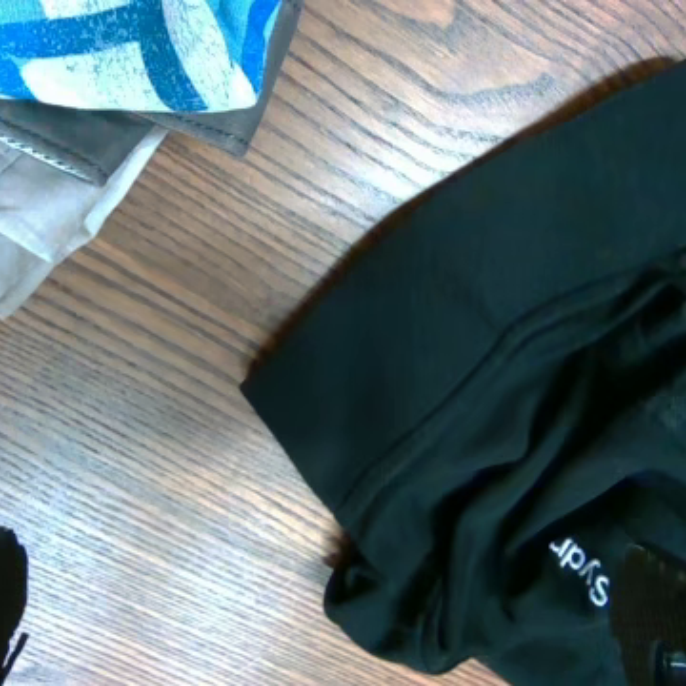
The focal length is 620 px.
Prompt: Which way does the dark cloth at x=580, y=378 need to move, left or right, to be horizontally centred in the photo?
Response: left

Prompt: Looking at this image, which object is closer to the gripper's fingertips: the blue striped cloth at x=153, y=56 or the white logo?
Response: blue striped cloth

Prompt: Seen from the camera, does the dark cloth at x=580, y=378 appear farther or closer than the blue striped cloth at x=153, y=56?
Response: farther

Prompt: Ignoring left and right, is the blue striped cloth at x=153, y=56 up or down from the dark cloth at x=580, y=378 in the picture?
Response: up

